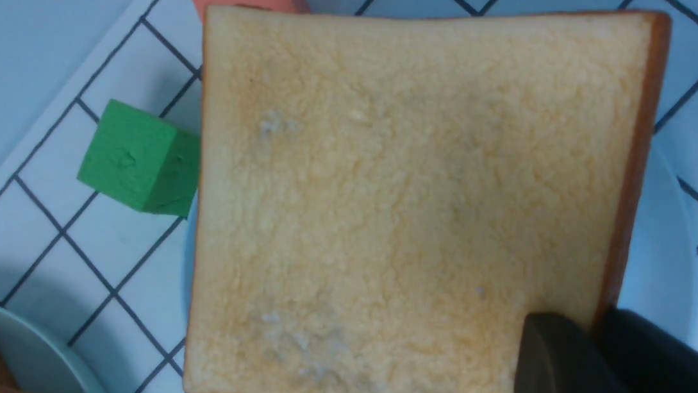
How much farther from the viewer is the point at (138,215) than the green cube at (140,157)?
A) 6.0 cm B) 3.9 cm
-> B
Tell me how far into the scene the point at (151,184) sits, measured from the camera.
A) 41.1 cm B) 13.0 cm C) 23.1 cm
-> C
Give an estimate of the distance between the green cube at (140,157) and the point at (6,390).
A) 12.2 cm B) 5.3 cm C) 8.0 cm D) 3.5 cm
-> A
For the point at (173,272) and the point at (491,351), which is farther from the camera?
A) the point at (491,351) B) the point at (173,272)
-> B
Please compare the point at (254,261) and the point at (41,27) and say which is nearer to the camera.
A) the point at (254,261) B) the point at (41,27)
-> A
